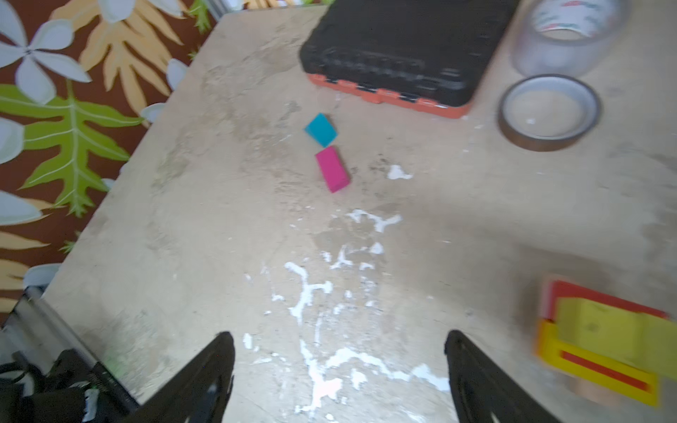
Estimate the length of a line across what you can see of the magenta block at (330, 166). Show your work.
Real size ~ 6.1 cm
Edges: (322, 150), (341, 188)
Size in the image = sqrt((341 - 322)**2 + (188 - 150)**2) = 42 px
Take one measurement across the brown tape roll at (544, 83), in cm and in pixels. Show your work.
Real size ~ 9.1 cm
Edges: (549, 74), (549, 151)
Size in the image = 151 - 74 = 77 px
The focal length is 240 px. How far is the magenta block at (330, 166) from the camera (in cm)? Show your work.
Depth = focal length * real size / size in the image = 240 * 6.1 / 42 = 34.9 cm
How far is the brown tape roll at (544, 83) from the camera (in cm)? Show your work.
Depth = focal length * real size / size in the image = 240 * 9.1 / 77 = 28.4 cm
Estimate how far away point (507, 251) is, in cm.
24.5
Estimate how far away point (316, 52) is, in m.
0.358
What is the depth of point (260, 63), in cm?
49.0
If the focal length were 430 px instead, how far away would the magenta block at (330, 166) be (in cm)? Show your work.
Depth = focal length * real size / size in the image = 430 * 6.1 / 42 = 62.5 cm
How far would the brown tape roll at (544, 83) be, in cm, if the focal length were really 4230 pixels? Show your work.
Depth = focal length * real size / size in the image = 4230 * 9.1 / 77 = 499.9 cm
